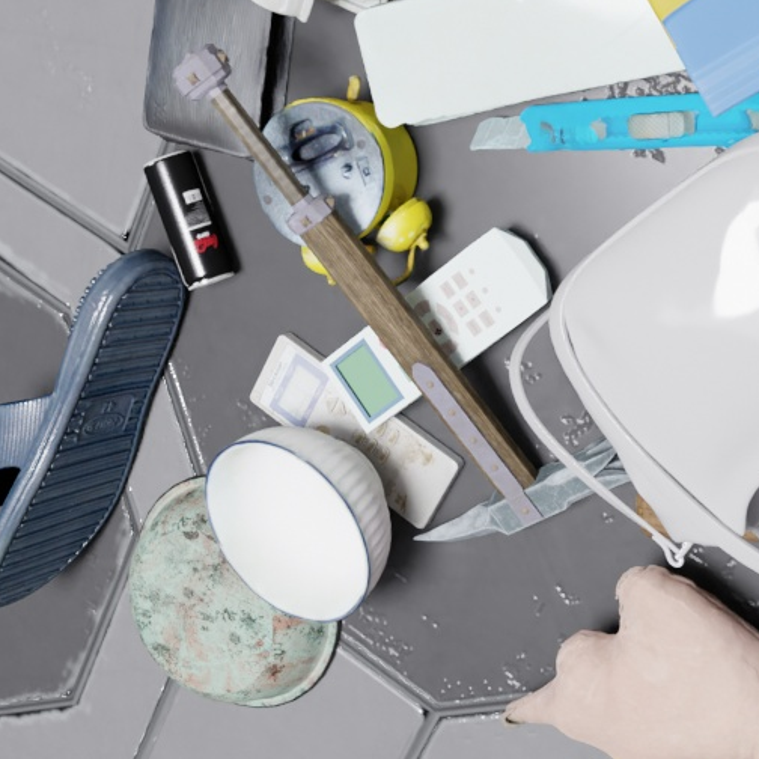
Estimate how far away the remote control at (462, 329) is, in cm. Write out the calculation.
Edges: (343, 394), (537, 255)
True span across the view ~ 13.4 cm
Span in pixels = sqrt((537 - 343)**2 + (394 - 255)**2) = 239 px
Focal length ~ 1380 px
Depth = focal length * true span / span in pixels = 1380 * 13.4 / 239 = 77.4 cm
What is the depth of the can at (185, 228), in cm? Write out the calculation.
Edges: (166, 154), (214, 283)
True span across the view ~ 8.4 cm
Span in pixels = sqrt((214 - 166)**2 + (283 - 154)**2) = 138 px
Depth = focal length * true span / span in pixels = 1380 * 8.4 / 138 = 84.0 cm
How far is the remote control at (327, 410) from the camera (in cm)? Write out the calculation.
Edges: (264, 363), (444, 496)
True span across the view ~ 13.3 cm
Span in pixels = sqrt((444 - 264)**2 + (496 - 363)**2) = 224 px
Depth = focal length * true span / span in pixels = 1380 * 13.3 / 224 = 81.9 cm
